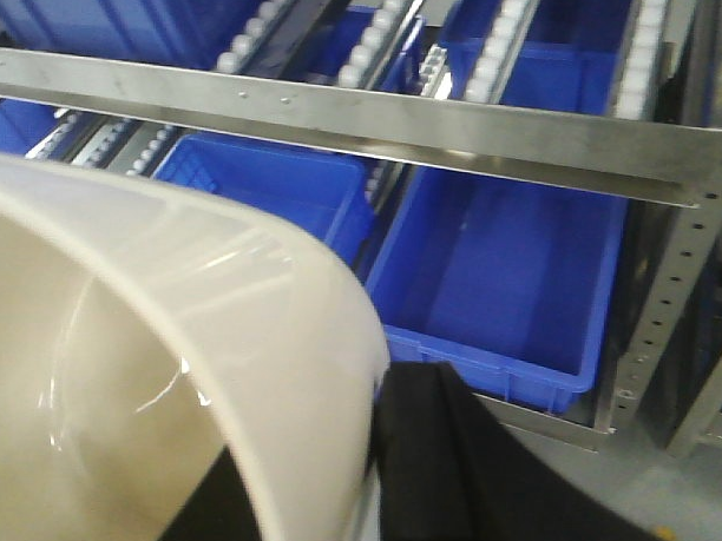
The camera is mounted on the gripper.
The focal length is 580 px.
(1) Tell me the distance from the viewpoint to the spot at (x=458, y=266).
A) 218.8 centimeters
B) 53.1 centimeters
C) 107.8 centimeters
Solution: C
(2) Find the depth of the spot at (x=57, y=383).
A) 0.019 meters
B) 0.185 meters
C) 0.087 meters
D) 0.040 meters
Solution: B
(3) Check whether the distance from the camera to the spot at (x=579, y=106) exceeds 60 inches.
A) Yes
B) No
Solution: B
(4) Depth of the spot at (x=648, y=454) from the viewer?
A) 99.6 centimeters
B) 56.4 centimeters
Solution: A
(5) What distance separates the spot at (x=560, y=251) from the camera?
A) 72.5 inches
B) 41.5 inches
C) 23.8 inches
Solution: B
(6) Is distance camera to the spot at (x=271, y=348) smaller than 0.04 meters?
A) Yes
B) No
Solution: B
